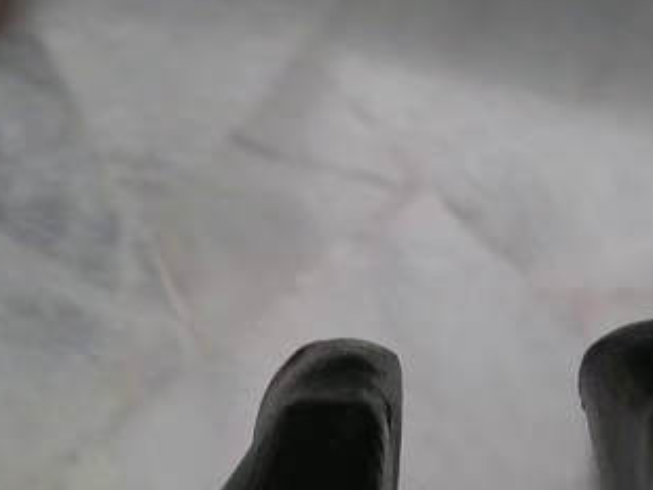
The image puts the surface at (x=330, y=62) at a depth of 67 cm.
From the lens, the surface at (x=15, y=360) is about 69 cm away.
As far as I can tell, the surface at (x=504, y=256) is 63 cm from the camera.
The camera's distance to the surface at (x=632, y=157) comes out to 62 cm.
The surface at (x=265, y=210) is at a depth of 67 cm.
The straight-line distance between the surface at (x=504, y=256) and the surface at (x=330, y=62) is 20 cm.
